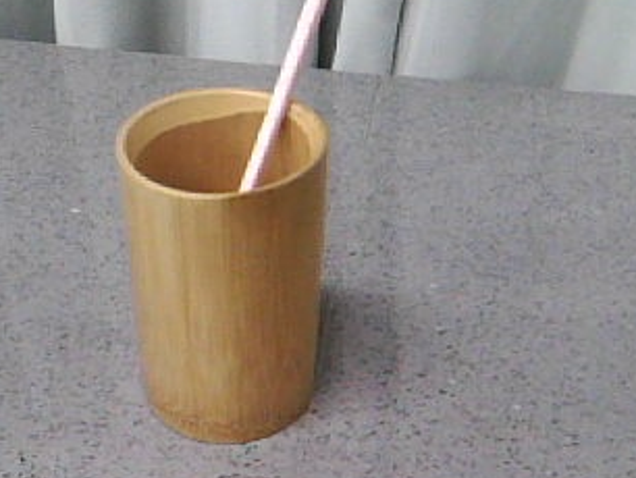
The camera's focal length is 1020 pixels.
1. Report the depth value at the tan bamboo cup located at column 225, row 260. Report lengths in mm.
375 mm
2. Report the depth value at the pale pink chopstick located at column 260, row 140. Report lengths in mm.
409 mm
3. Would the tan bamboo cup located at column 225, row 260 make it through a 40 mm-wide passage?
no
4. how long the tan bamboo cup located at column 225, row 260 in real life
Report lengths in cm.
14.6 cm
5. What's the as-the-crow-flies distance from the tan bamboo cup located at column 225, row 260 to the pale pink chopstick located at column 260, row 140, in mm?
64 mm
